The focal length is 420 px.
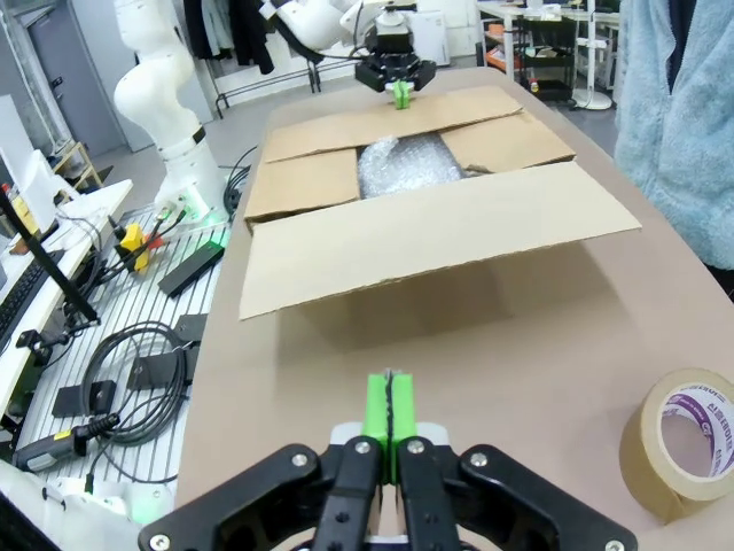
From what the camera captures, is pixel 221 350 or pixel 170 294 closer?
pixel 221 350

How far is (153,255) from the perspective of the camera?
2.840 ft

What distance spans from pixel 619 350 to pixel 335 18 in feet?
2.15

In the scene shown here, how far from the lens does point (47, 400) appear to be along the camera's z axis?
1.996 feet

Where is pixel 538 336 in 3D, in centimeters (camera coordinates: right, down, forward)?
(16.1, 4.8, 36.3)

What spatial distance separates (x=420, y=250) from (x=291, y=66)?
13.686 ft

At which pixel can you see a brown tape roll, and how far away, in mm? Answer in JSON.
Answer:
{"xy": [687, 441], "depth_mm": 252}

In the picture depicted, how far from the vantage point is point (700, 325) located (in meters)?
0.32

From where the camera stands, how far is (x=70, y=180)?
8.807 ft

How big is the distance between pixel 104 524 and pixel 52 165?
3163mm

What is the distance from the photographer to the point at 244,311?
12.18 inches

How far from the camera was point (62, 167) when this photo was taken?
265.4 cm

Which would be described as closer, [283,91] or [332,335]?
[332,335]

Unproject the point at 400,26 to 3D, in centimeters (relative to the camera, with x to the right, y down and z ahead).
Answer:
(5.0, -39.3, 53.5)

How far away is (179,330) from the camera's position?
2.144ft

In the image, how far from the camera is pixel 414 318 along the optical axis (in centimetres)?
41.0

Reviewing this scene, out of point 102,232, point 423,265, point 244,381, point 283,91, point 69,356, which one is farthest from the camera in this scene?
point 283,91

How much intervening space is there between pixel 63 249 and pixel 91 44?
4.02 metres
